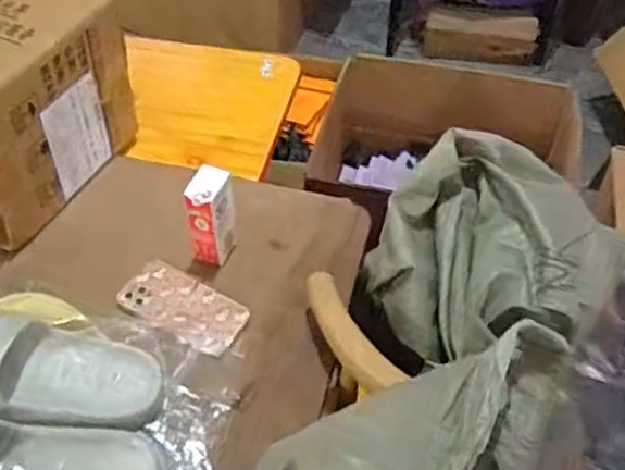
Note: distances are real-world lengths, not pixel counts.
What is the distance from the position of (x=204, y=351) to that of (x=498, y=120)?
2.815 feet

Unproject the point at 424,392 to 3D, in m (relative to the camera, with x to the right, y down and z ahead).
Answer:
(0.102, 0.142, 0.659)

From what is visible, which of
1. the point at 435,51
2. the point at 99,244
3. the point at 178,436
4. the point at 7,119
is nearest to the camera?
the point at 178,436

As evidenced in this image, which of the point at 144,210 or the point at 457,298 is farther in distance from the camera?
the point at 144,210

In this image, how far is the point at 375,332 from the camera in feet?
3.244

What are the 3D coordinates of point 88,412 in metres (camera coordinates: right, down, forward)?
(-0.228, 0.180, 0.740)

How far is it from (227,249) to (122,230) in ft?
0.556

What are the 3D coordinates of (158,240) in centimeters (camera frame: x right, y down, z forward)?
(-22.1, 0.7, 103.1)

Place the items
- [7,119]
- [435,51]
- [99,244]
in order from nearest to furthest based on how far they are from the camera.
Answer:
1. [7,119]
2. [99,244]
3. [435,51]

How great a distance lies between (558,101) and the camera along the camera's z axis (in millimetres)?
1367

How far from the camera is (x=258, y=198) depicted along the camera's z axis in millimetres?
1013

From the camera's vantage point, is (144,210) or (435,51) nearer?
(144,210)

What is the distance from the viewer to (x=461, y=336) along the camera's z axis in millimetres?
837

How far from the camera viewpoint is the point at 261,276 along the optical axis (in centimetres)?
93.3

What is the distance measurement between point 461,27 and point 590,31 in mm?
415

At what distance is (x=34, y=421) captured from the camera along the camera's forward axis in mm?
705

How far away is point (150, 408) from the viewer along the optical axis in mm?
769

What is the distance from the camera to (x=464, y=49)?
2.096 meters

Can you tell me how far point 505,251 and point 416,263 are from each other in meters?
0.110

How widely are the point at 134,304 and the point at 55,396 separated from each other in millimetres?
172

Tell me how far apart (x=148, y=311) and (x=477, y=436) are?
435mm

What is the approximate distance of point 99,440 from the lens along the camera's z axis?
72.1 cm
